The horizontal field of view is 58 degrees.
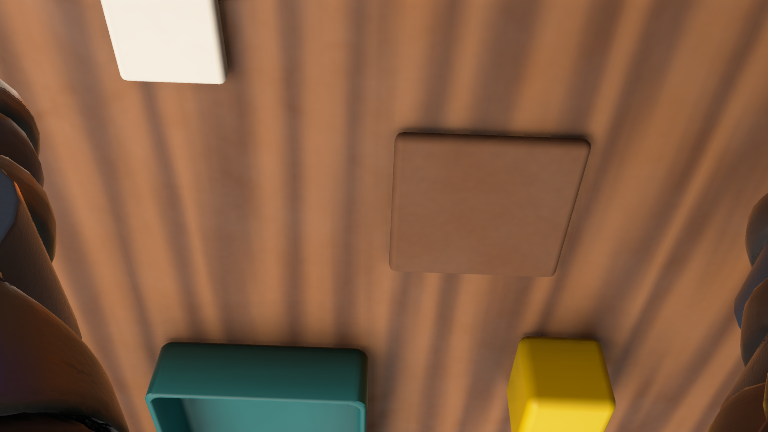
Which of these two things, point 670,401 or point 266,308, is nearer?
point 266,308

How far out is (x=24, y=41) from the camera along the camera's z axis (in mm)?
290

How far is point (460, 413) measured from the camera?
476 mm

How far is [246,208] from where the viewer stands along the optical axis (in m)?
0.351

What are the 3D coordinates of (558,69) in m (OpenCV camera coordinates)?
(0.074, -0.062, 0.293)

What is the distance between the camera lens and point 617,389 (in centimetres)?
45.2

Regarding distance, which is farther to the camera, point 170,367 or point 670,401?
point 670,401

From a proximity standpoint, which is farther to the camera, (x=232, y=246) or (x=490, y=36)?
(x=232, y=246)

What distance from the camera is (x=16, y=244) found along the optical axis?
0.077 metres

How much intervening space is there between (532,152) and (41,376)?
0.271 meters

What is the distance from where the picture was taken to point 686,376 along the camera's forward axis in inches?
17.31

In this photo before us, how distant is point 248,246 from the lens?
0.370m

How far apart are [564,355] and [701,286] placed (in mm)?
85

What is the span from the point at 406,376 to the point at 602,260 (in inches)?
5.99

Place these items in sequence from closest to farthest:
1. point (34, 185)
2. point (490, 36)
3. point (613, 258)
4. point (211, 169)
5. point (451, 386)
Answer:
point (34, 185) < point (490, 36) < point (211, 169) < point (613, 258) < point (451, 386)

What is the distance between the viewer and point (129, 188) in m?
0.344

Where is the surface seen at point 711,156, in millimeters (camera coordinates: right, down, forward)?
(153, -28, 321)

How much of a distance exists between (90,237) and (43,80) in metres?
0.097

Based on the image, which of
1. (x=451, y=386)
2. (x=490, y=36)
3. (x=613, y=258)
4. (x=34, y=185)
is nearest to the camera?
(x=34, y=185)

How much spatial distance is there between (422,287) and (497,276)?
0.139 ft

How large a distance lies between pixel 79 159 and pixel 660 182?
282mm

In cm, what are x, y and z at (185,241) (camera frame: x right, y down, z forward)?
(-10.7, 1.4, 36.9)

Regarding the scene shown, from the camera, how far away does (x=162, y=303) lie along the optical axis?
40.4 centimetres
